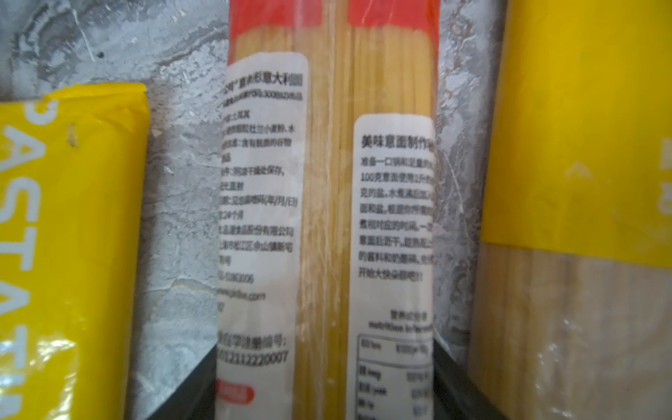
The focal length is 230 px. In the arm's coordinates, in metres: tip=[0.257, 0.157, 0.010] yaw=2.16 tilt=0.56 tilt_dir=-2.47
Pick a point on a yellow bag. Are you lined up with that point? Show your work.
Yellow bag: pixel (73, 139)
Where the gripper would land: (317, 335)
Offset right in the picture ≈ -0.083 m
Offset up in the picture ≈ 0.071 m
Picture right, in the arm's axes = (cos(yaw), sin(yaw)) = (cos(2.16), sin(2.16)) = (-0.556, 0.831)
Picture up, in the arm's axes = (-sin(yaw), cos(yaw)) = (-0.831, -0.556)
Move = offset right × picture right + offset up × picture up = -0.083 × (-0.556, 0.831) + 0.071 × (-0.831, -0.556) = (-0.013, -0.108) m
Target = tip + move = (0.257, 0.157) + (-0.013, -0.108) = (0.244, 0.049) m
Length of the move = √((-0.013)² + (-0.108)²) = 0.109 m
Lined up (within 0.02 m)? 0.109 ≥ 0.02, so no
